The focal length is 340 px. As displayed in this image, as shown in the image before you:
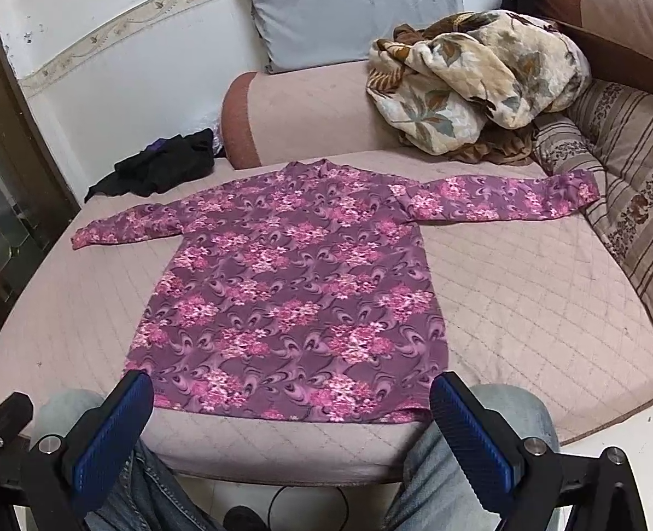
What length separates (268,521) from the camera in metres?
0.544

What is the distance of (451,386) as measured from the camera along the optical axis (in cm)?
10.4

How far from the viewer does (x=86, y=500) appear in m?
0.051

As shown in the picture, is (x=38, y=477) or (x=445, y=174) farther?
(x=445, y=174)

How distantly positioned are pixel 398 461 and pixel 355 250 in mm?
310

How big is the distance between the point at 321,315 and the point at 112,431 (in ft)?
1.172

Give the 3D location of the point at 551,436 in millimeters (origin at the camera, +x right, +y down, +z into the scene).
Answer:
(205, 147, 224)

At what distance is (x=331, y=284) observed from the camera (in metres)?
0.465

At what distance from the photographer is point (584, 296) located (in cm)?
37.4

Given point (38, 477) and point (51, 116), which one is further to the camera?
point (51, 116)

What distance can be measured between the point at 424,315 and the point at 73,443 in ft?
1.237

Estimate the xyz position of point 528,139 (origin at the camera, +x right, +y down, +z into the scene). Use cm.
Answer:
(47.0, -28.9, 64.1)

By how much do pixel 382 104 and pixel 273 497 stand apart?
0.897 metres

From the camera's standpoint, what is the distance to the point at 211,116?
1.034m

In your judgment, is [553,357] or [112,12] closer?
[553,357]

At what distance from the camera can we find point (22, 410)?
4.33 inches

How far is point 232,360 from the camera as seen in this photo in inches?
14.92

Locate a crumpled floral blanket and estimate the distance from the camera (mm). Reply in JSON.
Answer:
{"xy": [472, 72], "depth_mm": 545}
